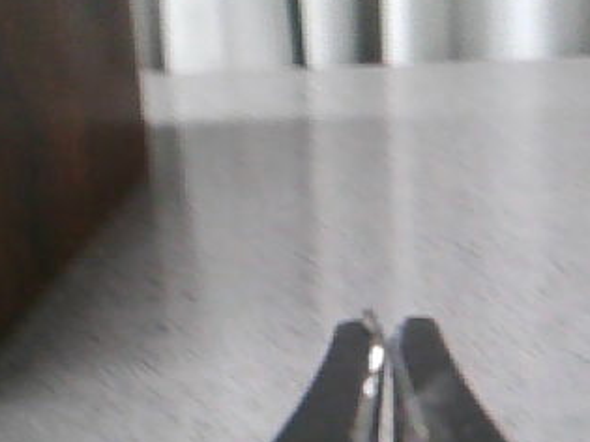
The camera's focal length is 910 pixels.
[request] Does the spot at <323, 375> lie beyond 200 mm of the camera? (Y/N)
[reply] N.
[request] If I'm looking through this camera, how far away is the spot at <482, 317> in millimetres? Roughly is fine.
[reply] 358 mm.
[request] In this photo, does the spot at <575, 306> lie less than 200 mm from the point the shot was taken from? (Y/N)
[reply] N.
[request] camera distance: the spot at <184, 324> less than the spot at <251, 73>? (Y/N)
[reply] Y.
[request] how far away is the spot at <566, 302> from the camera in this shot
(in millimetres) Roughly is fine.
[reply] 363 mm.
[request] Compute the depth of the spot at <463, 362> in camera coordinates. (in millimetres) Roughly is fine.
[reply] 330 mm.
